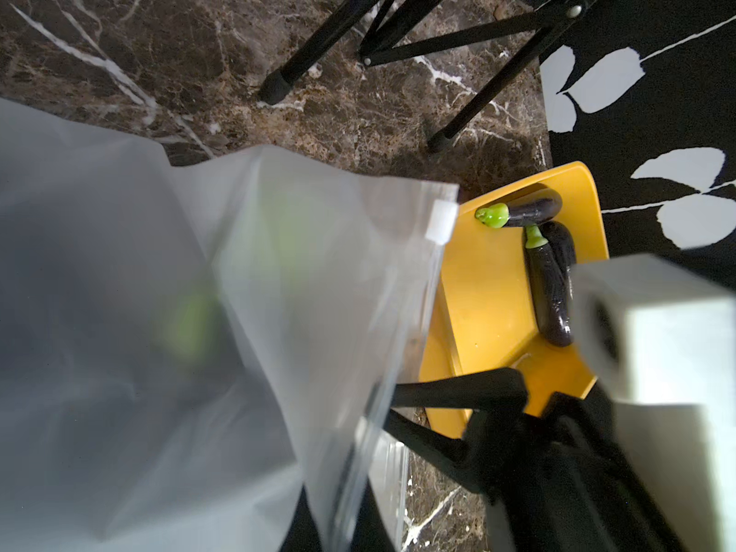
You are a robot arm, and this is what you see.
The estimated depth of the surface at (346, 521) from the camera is 6 cm.
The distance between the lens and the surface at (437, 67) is 38 cm.
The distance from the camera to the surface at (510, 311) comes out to 45 cm.
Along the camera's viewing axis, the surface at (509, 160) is 48 cm out.
